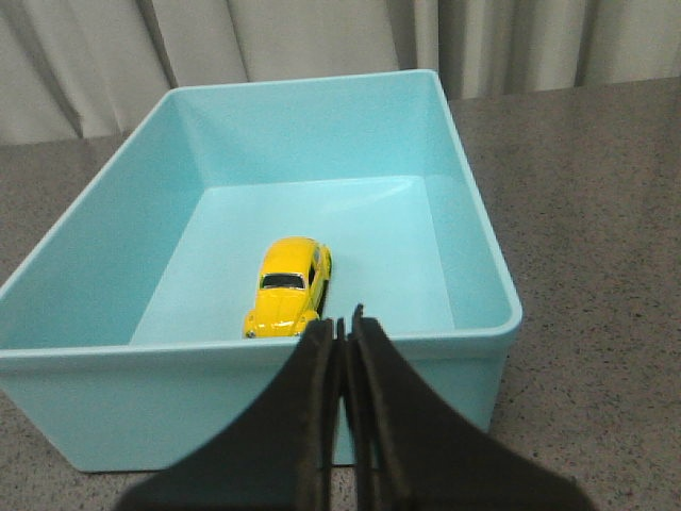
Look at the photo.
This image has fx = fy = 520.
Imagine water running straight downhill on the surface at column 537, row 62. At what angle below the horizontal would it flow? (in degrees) 89
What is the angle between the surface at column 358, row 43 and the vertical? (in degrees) 5
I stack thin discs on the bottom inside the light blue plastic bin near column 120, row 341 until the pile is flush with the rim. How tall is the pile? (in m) 0.101
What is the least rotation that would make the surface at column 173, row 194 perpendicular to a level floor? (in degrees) 1
